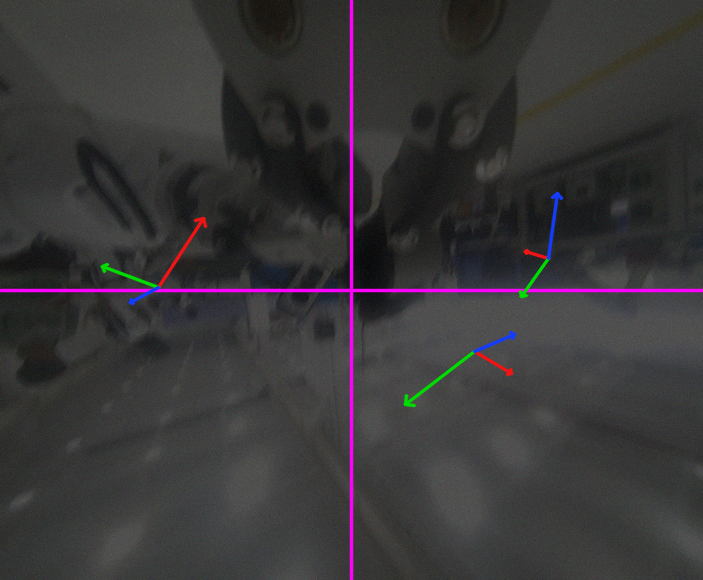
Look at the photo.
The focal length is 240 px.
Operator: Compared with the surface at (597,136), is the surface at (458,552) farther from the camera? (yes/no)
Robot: Yes.
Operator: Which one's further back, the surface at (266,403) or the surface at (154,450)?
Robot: The surface at (266,403).
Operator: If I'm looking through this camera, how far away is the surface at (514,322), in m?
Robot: 10.21 m.
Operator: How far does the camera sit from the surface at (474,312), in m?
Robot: 10.49 m.
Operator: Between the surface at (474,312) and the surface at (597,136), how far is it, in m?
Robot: 9.04 m.
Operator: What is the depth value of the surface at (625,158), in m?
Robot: 2.21 m.
